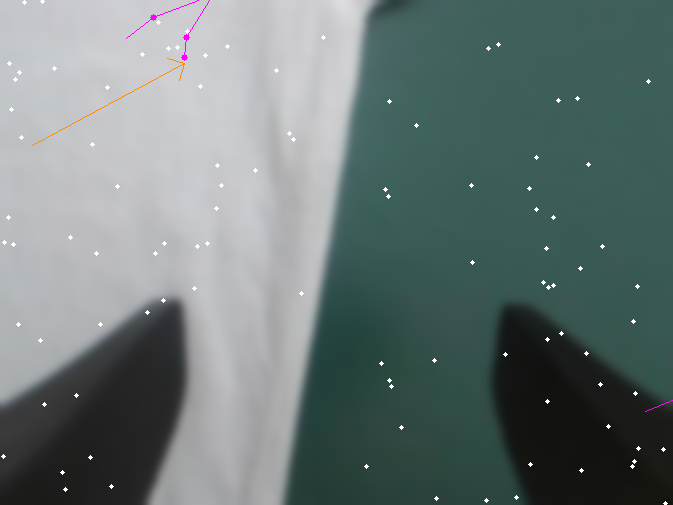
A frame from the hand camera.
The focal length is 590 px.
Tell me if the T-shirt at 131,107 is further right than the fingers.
no
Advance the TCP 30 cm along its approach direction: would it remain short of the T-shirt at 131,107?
no
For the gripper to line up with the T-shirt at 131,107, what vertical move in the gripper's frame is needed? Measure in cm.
up: 1.3 cm
